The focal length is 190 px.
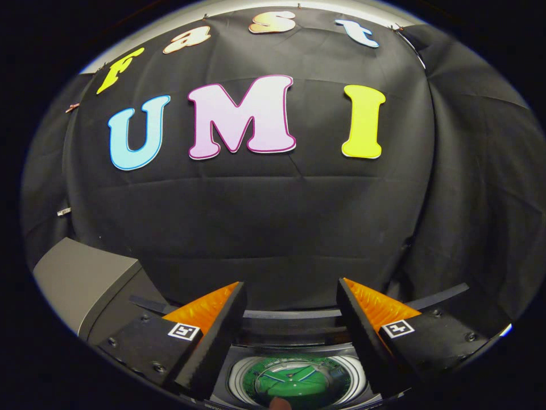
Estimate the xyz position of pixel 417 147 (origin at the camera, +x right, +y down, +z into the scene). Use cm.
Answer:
(54.8, -26.9, 52.9)

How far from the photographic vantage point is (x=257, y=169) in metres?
0.572

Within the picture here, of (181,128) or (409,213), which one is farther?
(409,213)

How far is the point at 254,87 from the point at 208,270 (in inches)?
30.92

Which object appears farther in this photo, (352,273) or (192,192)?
(352,273)

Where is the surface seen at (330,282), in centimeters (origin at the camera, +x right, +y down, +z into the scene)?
(23.7, 37.8, 69.9)

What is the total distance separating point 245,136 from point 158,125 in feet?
1.137

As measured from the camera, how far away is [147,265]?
69.2 centimetres

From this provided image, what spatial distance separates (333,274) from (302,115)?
689 millimetres

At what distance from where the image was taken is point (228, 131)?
21.13 inches

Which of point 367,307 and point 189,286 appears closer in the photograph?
point 367,307

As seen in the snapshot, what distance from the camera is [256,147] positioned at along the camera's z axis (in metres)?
0.553

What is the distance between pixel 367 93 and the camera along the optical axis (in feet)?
1.576

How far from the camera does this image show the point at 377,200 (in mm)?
596

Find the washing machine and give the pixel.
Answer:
[297,379]

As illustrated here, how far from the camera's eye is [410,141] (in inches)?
20.64

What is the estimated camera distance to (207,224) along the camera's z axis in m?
0.627

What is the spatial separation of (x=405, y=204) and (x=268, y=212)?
0.535 m
